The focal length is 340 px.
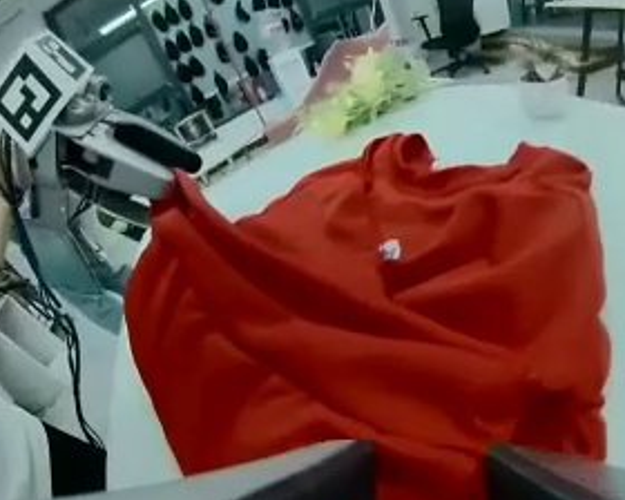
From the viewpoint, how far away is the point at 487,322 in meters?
0.134

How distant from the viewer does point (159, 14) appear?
348.5 cm

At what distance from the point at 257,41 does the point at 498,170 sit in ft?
14.395

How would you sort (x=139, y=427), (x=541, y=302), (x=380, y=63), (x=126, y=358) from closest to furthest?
(x=541, y=302) → (x=139, y=427) → (x=126, y=358) → (x=380, y=63)

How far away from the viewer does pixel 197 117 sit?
153.24 inches

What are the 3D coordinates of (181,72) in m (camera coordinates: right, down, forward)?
(-1.578, -2.004, 3.823)

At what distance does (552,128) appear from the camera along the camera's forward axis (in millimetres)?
286

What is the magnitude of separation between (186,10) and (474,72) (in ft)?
10.660

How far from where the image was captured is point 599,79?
78.64 inches

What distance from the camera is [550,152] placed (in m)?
0.206

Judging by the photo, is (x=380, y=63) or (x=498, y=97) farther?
(x=380, y=63)

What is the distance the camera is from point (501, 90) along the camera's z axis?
0.414 metres

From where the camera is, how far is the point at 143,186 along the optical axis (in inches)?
12.61

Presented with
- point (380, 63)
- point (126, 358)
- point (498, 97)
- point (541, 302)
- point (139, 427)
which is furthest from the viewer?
point (380, 63)

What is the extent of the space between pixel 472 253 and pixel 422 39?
408.9 centimetres

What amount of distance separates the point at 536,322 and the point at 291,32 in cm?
458.6

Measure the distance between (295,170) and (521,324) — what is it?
408 mm

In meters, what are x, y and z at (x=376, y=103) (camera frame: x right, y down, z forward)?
(0.083, -0.213, 0.470)

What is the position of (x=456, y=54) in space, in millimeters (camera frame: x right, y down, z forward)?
(1444, -2218, 3256)

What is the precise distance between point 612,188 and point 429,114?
0.296 m

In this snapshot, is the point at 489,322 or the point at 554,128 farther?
the point at 554,128

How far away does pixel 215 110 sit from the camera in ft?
13.481

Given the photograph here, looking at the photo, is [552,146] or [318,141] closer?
[552,146]
